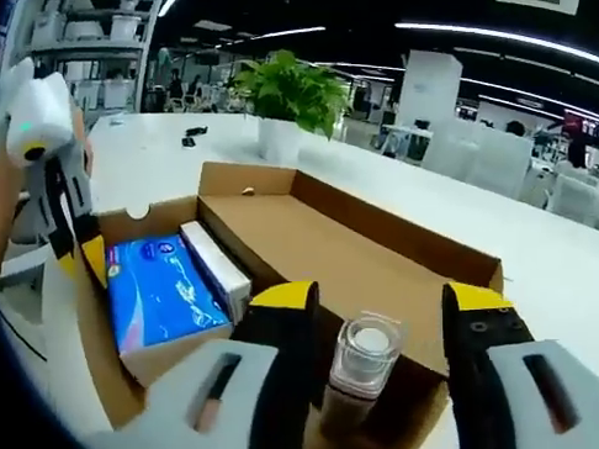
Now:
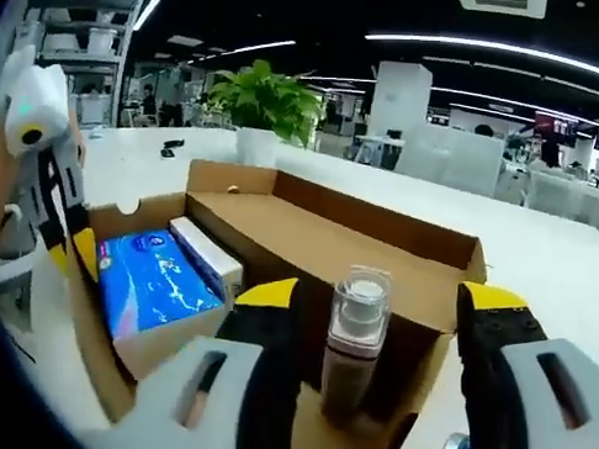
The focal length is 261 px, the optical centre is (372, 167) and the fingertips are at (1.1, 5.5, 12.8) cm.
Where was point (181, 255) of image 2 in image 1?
[191, 264]
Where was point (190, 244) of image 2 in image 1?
[199, 254]
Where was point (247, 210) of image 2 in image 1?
[260, 216]
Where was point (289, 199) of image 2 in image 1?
[307, 202]
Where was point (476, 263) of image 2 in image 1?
[496, 281]
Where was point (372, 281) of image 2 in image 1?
[380, 330]
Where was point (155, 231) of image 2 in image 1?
[166, 236]
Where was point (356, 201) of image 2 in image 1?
[379, 210]
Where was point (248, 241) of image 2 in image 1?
[256, 257]
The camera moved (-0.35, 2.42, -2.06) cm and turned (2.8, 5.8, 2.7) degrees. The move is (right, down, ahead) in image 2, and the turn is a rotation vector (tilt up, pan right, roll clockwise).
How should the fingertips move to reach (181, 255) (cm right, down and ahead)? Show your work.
Same point in image 1: (191, 264)
Lens distortion: too large to triangulate
Depth ≈ 18.1 cm
Right of the camera ≈ -17.5 cm
Down from the camera ≈ 8.1 cm
From the fingertips = (right, down, depth) − fingertips = (-17.5, 8.1, 18.1) − (1.1, 5.5, 12.8) = (-18.6, 2.6, 5.3) cm
Would the fingertips close on that exact spot? no
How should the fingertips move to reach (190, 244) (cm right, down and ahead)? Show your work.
Same point in image 1: (199, 254)
Lens distortion: too large to triangulate
Depth ≈ 18.8 cm
Right of the camera ≈ -16.7 cm
Down from the camera ≈ 7.1 cm
From the fingertips = (right, down, depth) − fingertips = (-16.7, 7.1, 18.8) − (1.1, 5.5, 12.8) = (-17.8, 1.6, 6.0) cm
Would the fingertips close on that exact spot? no
